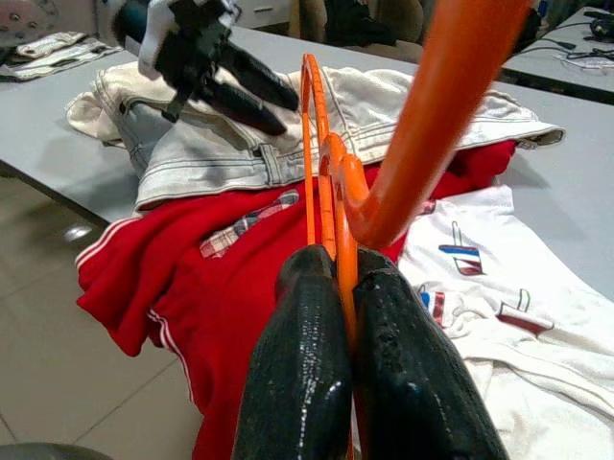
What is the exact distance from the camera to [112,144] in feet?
1.573

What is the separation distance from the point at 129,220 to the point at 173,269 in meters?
0.068

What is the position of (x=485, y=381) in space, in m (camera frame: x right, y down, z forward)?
(0.116, 0.102, 0.248)

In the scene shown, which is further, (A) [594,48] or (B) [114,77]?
(A) [594,48]

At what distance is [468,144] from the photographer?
1.251 feet

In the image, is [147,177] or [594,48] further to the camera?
[594,48]

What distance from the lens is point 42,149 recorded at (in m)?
0.472

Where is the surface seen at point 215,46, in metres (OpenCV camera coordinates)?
(-0.063, -0.126, 0.276)

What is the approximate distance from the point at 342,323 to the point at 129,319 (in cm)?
29.8

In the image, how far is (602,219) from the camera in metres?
0.401

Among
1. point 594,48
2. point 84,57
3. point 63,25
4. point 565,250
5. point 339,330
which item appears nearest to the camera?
point 339,330

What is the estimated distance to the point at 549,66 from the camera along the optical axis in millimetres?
847

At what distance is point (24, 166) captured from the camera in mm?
441

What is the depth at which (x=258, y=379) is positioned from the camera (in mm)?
59

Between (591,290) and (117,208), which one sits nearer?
(591,290)

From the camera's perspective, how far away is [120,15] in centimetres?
28.0

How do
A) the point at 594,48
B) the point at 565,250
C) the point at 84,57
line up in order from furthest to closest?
the point at 594,48, the point at 84,57, the point at 565,250

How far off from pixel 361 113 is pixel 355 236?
36.2 centimetres

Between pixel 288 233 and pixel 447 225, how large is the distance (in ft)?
0.511

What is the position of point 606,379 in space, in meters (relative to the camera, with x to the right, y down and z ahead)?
(0.194, 0.100, 0.249)

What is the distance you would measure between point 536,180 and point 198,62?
397mm

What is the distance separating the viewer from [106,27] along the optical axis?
28.8 cm

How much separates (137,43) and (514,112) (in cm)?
36.7
